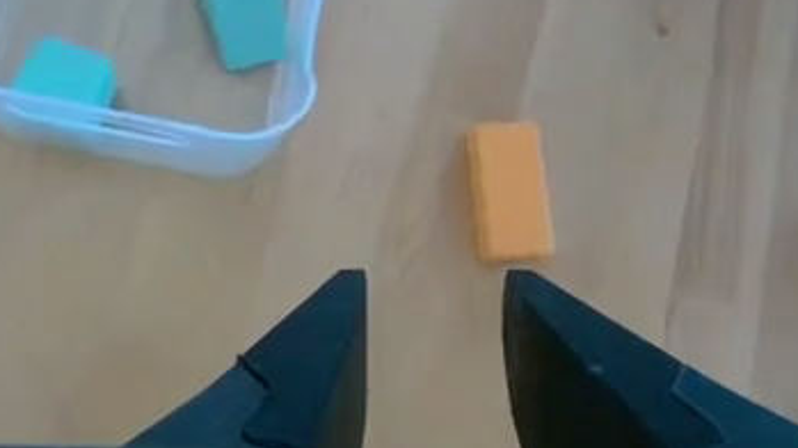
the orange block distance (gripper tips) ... 22.8 cm.
